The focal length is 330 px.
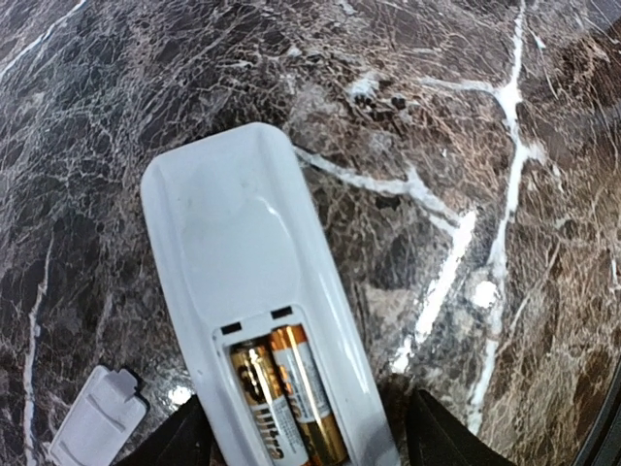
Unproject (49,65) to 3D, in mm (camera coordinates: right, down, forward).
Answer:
(-126, -84, 118)

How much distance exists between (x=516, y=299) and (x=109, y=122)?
17.0cm

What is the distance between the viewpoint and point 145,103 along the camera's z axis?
11.4 cm

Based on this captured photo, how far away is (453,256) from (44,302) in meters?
0.152

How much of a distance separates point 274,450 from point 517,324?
94mm

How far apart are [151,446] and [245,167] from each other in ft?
0.251

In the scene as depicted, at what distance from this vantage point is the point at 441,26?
12.4 cm

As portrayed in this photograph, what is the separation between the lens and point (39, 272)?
0.333ft

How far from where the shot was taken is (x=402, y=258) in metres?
0.106

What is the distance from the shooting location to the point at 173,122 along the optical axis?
4.42 inches

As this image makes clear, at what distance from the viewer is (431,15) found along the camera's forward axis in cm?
12.5

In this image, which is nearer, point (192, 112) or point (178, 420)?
point (178, 420)

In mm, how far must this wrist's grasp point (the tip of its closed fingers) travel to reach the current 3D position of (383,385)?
25

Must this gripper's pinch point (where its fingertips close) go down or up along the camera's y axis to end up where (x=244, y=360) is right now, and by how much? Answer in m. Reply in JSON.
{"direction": "up", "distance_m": 0.022}

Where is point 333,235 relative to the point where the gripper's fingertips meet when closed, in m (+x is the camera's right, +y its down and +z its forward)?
(0.007, -0.054, 0.014)

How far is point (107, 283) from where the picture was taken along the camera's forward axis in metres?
0.102

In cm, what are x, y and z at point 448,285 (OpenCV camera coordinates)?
(4.9, 1.7, 10.4)

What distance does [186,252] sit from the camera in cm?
8.6

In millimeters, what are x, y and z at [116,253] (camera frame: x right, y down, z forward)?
(-64, 7, 104)

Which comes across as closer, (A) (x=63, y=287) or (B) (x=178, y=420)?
(B) (x=178, y=420)

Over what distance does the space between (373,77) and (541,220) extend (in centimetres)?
8.8

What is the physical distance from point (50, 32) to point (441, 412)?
23.9 cm

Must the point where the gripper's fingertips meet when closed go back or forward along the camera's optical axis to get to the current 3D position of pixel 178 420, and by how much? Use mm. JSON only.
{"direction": "back", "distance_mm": 19}

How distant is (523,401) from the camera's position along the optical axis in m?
0.097

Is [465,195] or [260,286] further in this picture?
[465,195]
